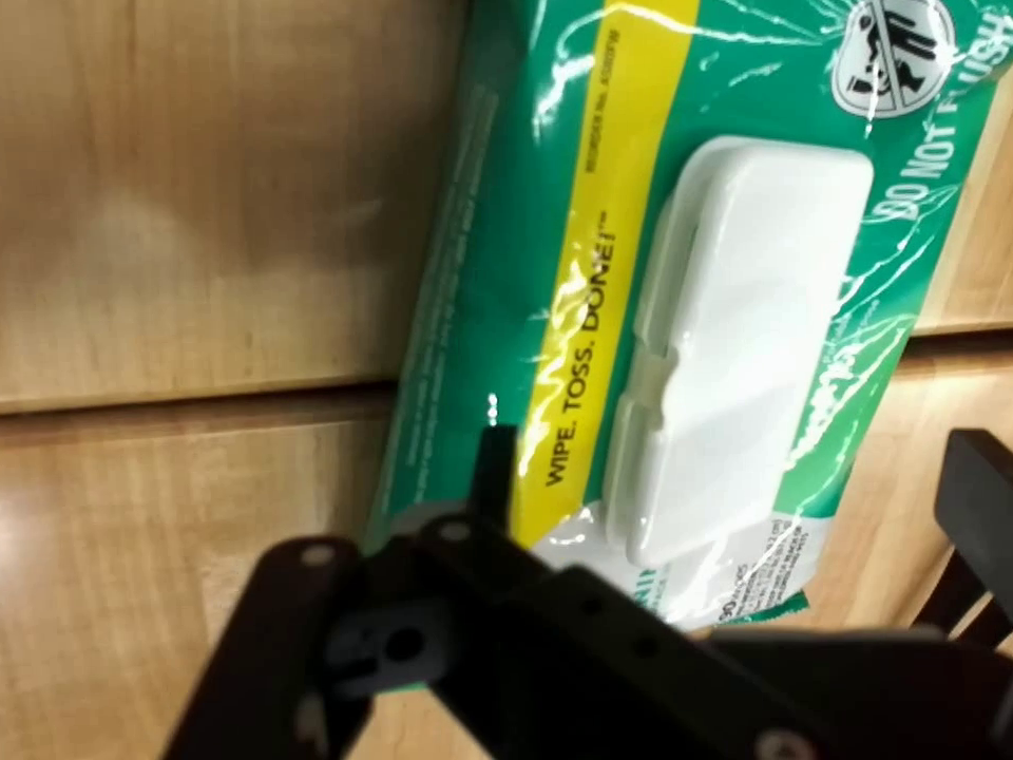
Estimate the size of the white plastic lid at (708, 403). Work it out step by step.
Real size ≈ 11.0 cm
Endpoints: (665, 562), (781, 142)
Size in pixels = sqrt((781 - 665)^2 + (562 - 142)^2) = 436 px
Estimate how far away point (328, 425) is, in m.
0.217
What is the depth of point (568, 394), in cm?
17.9
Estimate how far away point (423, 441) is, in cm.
18.2
